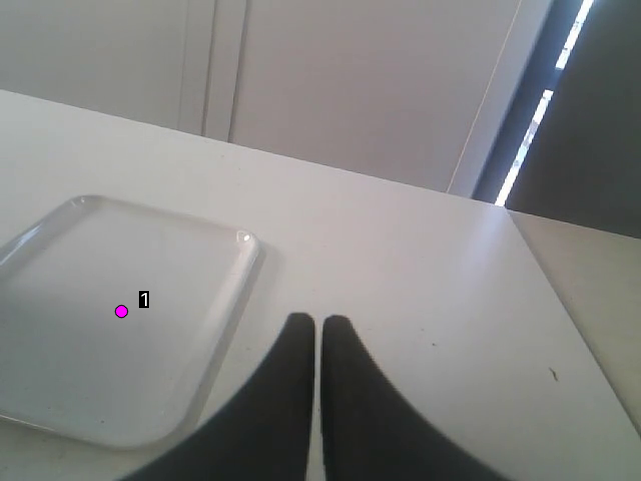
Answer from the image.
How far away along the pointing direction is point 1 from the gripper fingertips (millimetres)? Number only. 239
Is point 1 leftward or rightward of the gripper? left
